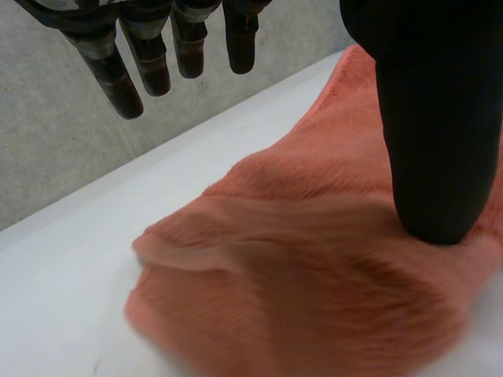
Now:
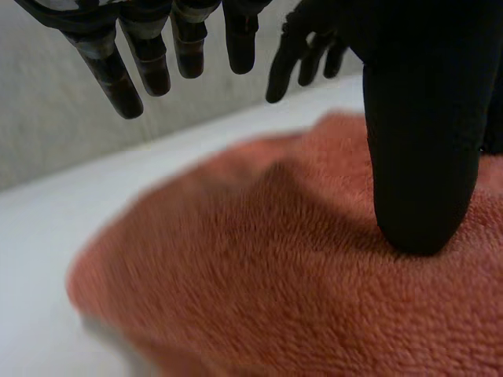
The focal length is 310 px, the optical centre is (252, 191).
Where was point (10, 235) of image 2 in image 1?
[3, 278]
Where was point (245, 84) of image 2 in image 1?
[221, 84]
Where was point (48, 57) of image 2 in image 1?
[12, 89]
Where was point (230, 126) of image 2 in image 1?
[213, 128]
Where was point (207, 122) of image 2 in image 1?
[189, 128]
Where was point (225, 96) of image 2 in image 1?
[202, 100]
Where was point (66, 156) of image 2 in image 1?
[50, 188]
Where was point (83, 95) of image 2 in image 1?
[56, 122]
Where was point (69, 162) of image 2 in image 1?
[54, 194]
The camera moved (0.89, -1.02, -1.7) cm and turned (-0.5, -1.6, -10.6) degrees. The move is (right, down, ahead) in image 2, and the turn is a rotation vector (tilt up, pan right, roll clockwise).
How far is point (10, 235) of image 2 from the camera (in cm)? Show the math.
Same point in image 1: (3, 278)
Lens distortion: small
Corrected for the turn = (3, 278) rotated by (0.5, 1.6, 10.6) degrees = (6, 228)
Shift in y = 228 − 235 = -7 px, too small to triangulate
Depth by eye ≈ 37.4 cm
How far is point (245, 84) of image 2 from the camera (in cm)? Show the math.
Same point in image 1: (221, 84)
Lens distortion: small
Corrected for the turn = (221, 84) rotated by (0.5, 1.6, 10.6) degrees = (250, 78)
Shift in y = 78 − 84 = -6 px, too small to triangulate
Depth by eye ≈ 74.2 cm
